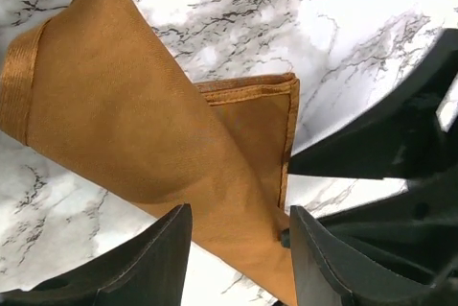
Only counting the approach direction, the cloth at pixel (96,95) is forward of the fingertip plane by 0.020 m.
